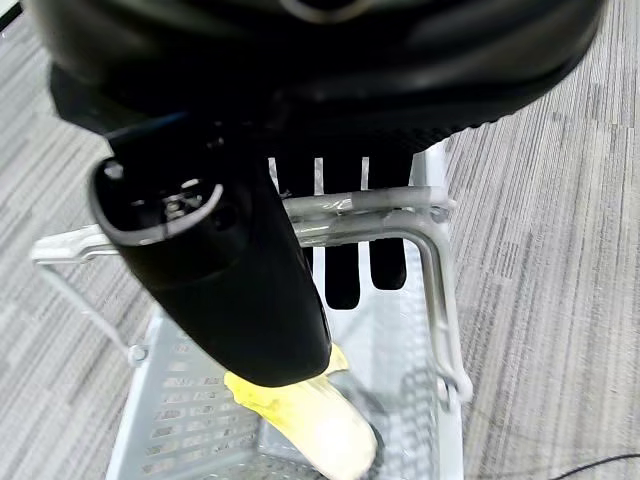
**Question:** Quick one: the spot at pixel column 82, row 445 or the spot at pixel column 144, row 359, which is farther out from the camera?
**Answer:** The spot at pixel column 82, row 445 is further.

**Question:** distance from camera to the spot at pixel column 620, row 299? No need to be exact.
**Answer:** The depth is 57 centimeters.

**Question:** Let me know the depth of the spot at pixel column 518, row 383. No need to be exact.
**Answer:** Roughly 54 centimeters.

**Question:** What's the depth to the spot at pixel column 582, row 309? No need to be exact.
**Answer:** 57 centimeters or so.

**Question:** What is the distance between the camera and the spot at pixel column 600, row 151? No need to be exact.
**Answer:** 71 centimeters.

